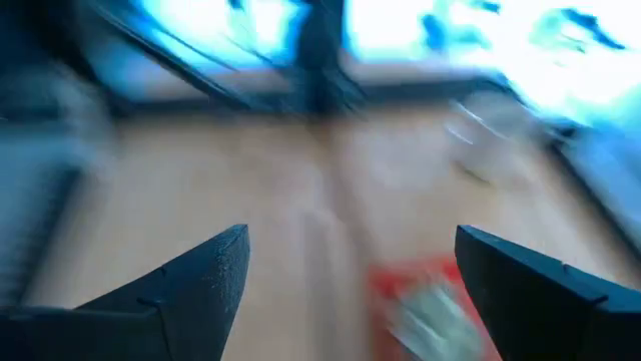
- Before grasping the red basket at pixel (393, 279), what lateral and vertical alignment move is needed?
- Right 6.9 centimetres; down 18.8 centimetres.
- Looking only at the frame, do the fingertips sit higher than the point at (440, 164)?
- No.
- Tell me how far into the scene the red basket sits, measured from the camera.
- Approximately 38.5 centimetres.
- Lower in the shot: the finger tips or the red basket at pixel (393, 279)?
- The red basket at pixel (393, 279).
